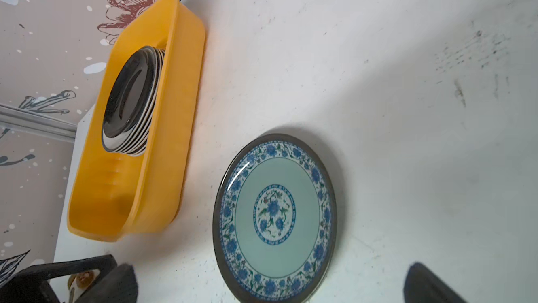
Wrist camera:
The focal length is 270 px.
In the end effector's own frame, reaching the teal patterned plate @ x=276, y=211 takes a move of 0.8 centimetres right, 11.1 centimetres down and 14.3 centimetres forward.
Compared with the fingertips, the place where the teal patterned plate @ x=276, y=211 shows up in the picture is higher.
